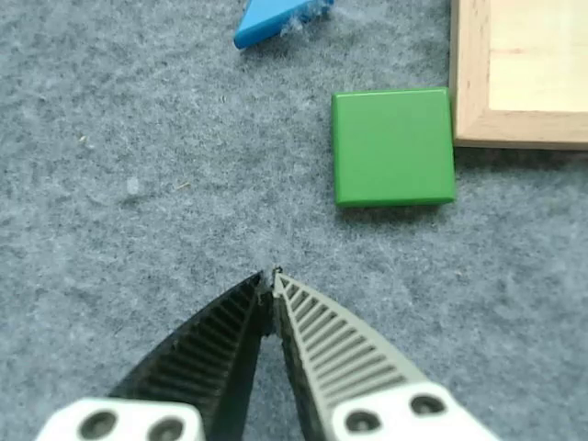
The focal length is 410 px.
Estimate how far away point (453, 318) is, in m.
0.129
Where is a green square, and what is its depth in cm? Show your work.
Location: (394, 148)
Endpoints: (333, 151), (453, 145)
Apparent size = √((453 - 333)² + (151 - 145)²) = 120 px
Real size ≈ 3.5 cm
Depth = focal length × real size / apparent size = 410 × 3.5 / 120 = 12.0 cm
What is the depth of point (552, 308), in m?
0.127
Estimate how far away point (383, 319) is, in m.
0.131
